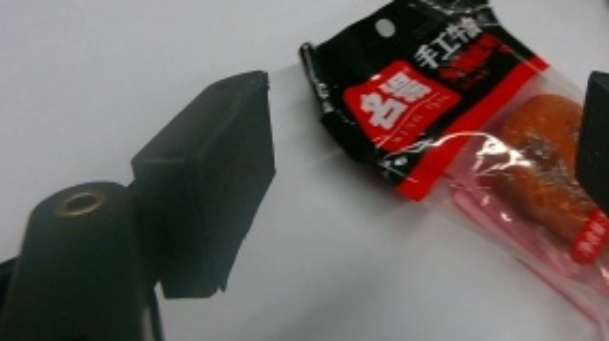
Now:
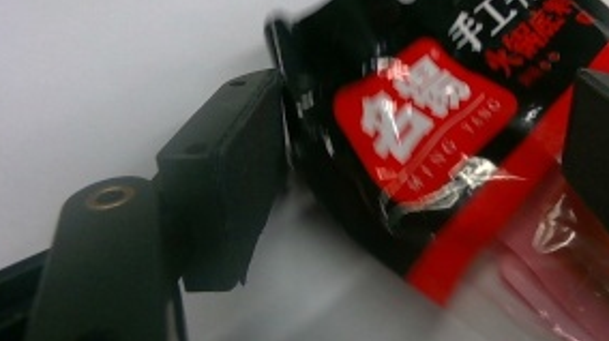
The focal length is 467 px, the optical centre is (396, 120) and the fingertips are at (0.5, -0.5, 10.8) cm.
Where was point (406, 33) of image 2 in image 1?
[387, 56]
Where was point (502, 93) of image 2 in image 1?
[451, 92]
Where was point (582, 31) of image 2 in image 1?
[503, 57]
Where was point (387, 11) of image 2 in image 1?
[374, 43]
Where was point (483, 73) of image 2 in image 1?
[438, 81]
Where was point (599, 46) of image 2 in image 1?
[515, 66]
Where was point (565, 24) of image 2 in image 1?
[492, 53]
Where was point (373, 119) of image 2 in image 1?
[368, 106]
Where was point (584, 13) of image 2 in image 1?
[504, 46]
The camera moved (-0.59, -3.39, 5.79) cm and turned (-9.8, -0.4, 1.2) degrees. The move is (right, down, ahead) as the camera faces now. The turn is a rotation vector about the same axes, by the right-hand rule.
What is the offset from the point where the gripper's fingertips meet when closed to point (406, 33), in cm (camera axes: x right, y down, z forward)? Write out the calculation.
Same point in image 1: (387, 56)
Lens distortion: small
Without the rotation = (387, 56) rotated by (9.8, 0.4, -1.2) degrees = (388, -28)
Shift in y = -28 - 33 = -61 px
Pixels from centre = -28 - 120 = -148 px
Depth = (focal length * move down - pixels from centre * move ahead) / shift = (467 * (-3.39) - (-148) * 5.79) / (-61) = (-1583.13 - (-856.92)) / (-61) = -726.21 / (-61) = 11.9 cm
Right of the camera = (x - centre x) * depth / focal length = (406 - 396) * 11.9 / 467 = 0.3 cm
Down from the camera = (y - centre y) * depth / focal length = (33 - 120) * 11.9 / 467 = -2.2 cm
Offset = (right, down, depth) - fingertips = (0.3, -2.2, 11.9) - (0.5, -0.5, 10.8) = (-0.2, -1.7, 1.1) cm
Between the fingers? no
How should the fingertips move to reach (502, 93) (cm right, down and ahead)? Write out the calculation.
Same point in image 1: (451, 92)
Lens distortion: small
Without the rotation = (451, 92) rotated by (9.8, 0.4, -1.2) degrees = (454, 9)
Shift in y = 9 - 93 = -84 px
Pixels from centre = 9 - 120 = -111 px
Depth = (focal length * move down - pixels from centre * move ahead) / shift = (467 * (-3.39) - (-111) * 5.79) / (-84) = (-1583.13 - (-642.69)) / (-84) = -940.44 / (-84) = 11.2 cm
Right of the camera = (x - centre x) * depth / focal length = (502 - 396) * 11.2 / 467 = 2.5 cm
Down from the camera = (y - centre y) * depth / focal length = (93 - 120) * 11.2 / 467 = -0.6 cm
Offset = (right, down, depth) - fingertips = (2.5, -0.6, 11.2) - (0.5, -0.5, 10.8) = (2.0, -0.1, 0.4) cm
Between the fingers? maybe
